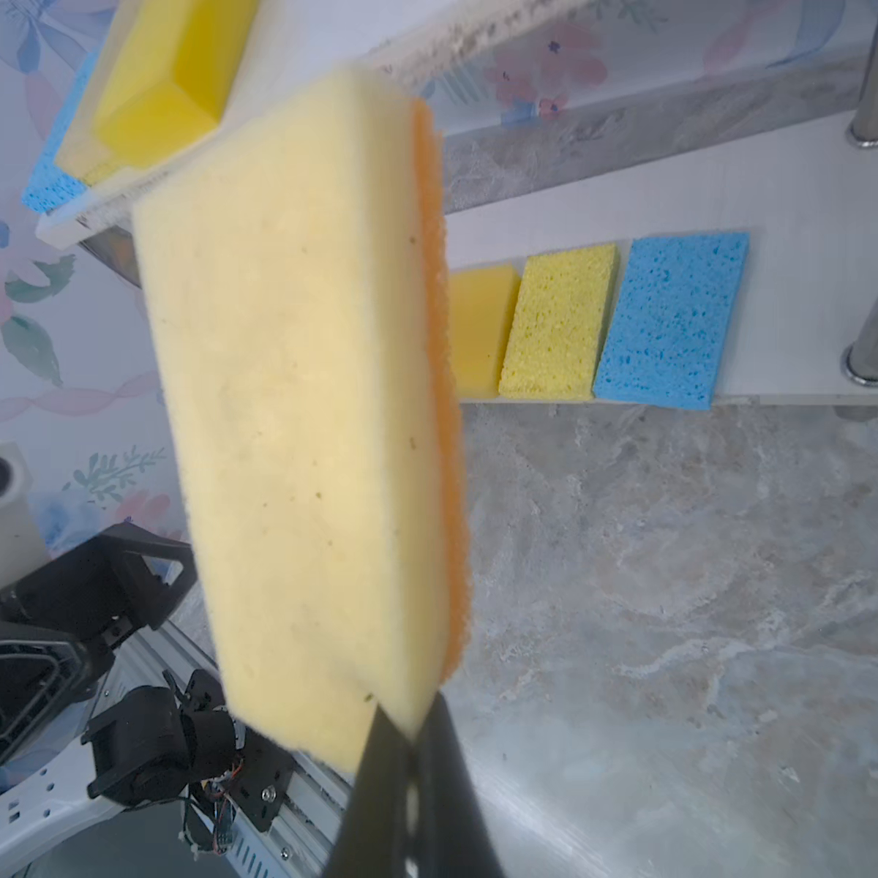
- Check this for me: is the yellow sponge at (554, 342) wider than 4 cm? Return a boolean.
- True
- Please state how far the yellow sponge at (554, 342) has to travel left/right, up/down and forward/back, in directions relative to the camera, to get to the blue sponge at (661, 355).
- Right: 6.1 cm / down: 1.8 cm / back: 5.1 cm.
